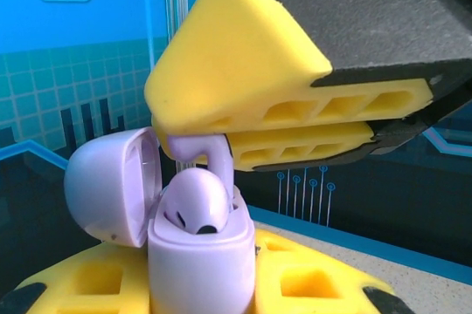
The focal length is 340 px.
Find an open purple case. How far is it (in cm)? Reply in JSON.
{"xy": [198, 260], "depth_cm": 5.5}
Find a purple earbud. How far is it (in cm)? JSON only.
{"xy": [197, 208], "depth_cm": 5.9}
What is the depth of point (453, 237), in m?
0.602
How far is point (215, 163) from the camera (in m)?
0.076
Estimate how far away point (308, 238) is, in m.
0.685
